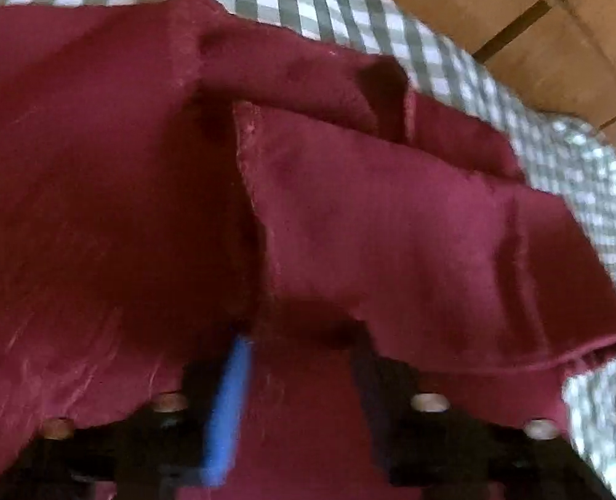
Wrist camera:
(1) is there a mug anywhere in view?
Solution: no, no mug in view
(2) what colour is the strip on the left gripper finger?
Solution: The strip on the left finger is blue.
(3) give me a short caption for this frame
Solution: Gripper over folded fabric on a checked cloth
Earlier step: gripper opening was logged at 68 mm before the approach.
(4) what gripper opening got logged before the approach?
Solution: It was logged at 68 mm.
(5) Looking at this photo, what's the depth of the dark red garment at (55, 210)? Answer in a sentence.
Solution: The dark red garment at (55, 210) sits about 109 mm away.
